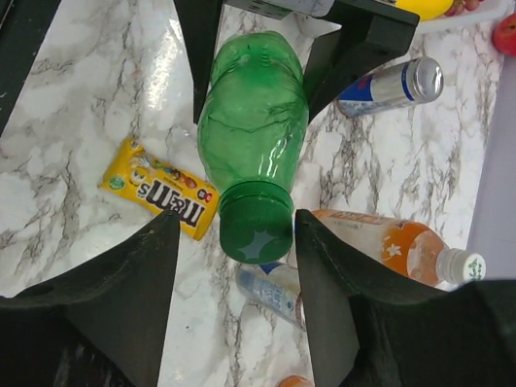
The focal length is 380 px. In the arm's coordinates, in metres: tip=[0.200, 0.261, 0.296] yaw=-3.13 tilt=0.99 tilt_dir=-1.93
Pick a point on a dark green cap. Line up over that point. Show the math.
Dark green cap: pixel (256, 208)
Spot straight below the gripper: (235, 219)
Offset right in the image ≈ 0.006 m
Offset up in the image ≈ 0.005 m
Image right, in the arm's axes = (cos(yaw), sin(yaw)) = (cos(-3.13), sin(-3.13)) = (-1.000, -0.012)
Image up, in the arm's axes = (-sin(yaw), cos(yaw)) = (0.012, -1.000)
Move = offset right * image right + offset up * image up = 0.006 * (-1.000, -0.012) + 0.005 * (0.012, -1.000) = (-0.006, -0.005) m
Goal = tip + move = (0.200, 0.261) + (-0.006, -0.005) = (0.194, 0.256) m
Distance to move = sqrt((-0.006)^2 + (-0.005)^2) = 0.008 m
Lined up already (within 0.02 m)? 0.008 < 0.02, so yes
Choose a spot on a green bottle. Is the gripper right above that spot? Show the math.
Green bottle: pixel (256, 114)
Spot straight below the gripper: (235, 219)
Offset right in the image ≈ 0.023 m
Offset up in the image ≈ 0.047 m
Image right, in the arm's axes = (cos(yaw), sin(yaw)) = (cos(-3.13), sin(-3.13)) = (-1.000, -0.012)
Image up, in the arm's axes = (-sin(yaw), cos(yaw)) = (0.012, -1.000)
Move = offset right * image right + offset up * image up = 0.023 * (-1.000, -0.012) + 0.047 * (0.012, -1.000) = (-0.022, -0.047) m
Goal = tip + move = (0.200, 0.261) + (-0.022, -0.047) = (0.178, 0.214) m
Distance to move = sqrt((-0.022)^2 + (-0.047)^2) = 0.052 m
Lined up (within 0.02 m)? 0.052 >= 0.02, so no
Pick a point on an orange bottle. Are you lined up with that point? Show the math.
Orange bottle: pixel (405, 245)
Spot straight below the gripper: (235, 219)
Offset right in the image ≈ 0.226 m
Offset up in the image ≈ -0.047 m
Image right, in the arm's axes = (cos(yaw), sin(yaw)) = (cos(-3.13), sin(-3.13)) = (-1.000, -0.012)
Image up, in the arm's axes = (-sin(yaw), cos(yaw)) = (0.012, -1.000)
Move = offset right * image right + offset up * image up = 0.226 * (-1.000, -0.012) + (-0.047) * (0.012, -1.000) = (-0.227, 0.044) m
Goal = tip + move = (0.200, 0.261) + (-0.227, 0.044) = (-0.027, 0.305) m
Distance to move = sqrt((-0.227)^2 + 0.044^2) = 0.231 m
Lined up (within 0.02 m)? 0.231 >= 0.02, so no
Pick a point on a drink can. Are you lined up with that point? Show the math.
Drink can: pixel (409, 84)
Spot straight below the gripper: (235, 219)
Offset right in the image ≈ 0.292 m
Offset up in the image ≈ 0.120 m
Image right, in the arm's axes = (cos(yaw), sin(yaw)) = (cos(-3.13), sin(-3.13)) = (-1.000, -0.012)
Image up, in the arm's axes = (-sin(yaw), cos(yaw)) = (0.012, -1.000)
Move = offset right * image right + offset up * image up = 0.292 * (-1.000, -0.012) + 0.120 * (0.012, -1.000) = (-0.291, -0.124) m
Goal = tip + move = (0.200, 0.261) + (-0.291, -0.124) = (-0.091, 0.137) m
Distance to move = sqrt((-0.291)^2 + (-0.124)^2) = 0.316 m
Lined up (within 0.02 m)? 0.316 >= 0.02, so no
